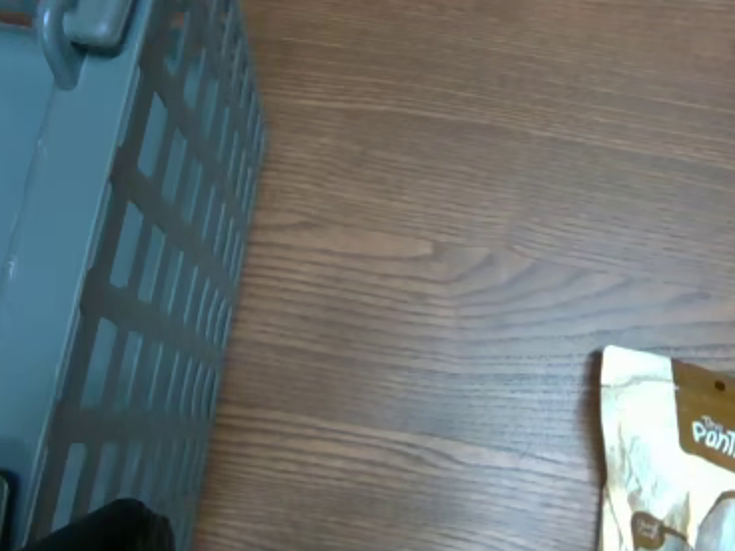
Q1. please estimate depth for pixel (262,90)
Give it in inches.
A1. 17.7

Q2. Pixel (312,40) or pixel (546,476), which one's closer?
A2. pixel (546,476)

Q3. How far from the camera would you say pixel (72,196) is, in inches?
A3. 6.7

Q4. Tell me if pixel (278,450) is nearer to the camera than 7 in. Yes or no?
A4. no

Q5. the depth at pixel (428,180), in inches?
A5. 16.9

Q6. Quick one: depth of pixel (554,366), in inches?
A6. 15.5

